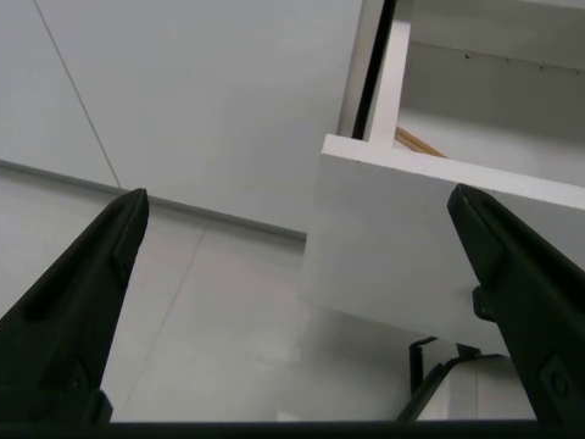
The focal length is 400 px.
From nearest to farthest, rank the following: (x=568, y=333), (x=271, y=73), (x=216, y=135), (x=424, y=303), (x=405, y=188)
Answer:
(x=568, y=333)
(x=405, y=188)
(x=424, y=303)
(x=271, y=73)
(x=216, y=135)

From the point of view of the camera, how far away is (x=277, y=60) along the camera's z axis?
1.484 feet

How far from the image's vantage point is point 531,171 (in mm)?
473

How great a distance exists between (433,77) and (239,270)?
1.574 feet

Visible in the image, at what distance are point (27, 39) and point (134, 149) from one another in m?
0.207

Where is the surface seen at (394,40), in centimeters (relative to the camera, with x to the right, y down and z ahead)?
(9.6, -17.0, 38.2)

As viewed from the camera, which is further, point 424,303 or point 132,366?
point 132,366

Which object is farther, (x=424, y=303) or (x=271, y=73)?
(x=271, y=73)

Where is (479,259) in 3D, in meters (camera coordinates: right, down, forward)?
(0.054, 0.012, 0.117)

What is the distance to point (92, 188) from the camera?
2.864 ft

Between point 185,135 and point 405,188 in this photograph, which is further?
point 185,135

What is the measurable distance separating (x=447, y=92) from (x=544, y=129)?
0.126m

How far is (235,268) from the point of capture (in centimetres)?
78.7

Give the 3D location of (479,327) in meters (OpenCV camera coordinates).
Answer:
(0.168, 0.097, 0.361)

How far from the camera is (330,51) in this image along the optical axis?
42.8cm

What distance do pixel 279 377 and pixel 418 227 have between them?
1.585 feet

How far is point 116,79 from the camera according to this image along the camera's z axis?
1.764 feet

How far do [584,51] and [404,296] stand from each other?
0.454 m

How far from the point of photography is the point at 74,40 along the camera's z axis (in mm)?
503

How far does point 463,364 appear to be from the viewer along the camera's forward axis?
479 mm

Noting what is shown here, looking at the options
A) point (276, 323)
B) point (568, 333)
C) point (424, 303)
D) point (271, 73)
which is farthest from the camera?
point (276, 323)

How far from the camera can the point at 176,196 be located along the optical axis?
736 mm

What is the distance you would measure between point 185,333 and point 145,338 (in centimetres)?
7.1
